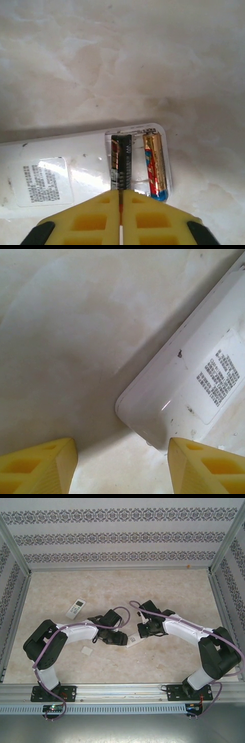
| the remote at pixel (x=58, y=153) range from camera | 12.6 cm |
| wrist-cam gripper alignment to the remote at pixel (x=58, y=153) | left 3.9 cm, then up 0.1 cm |
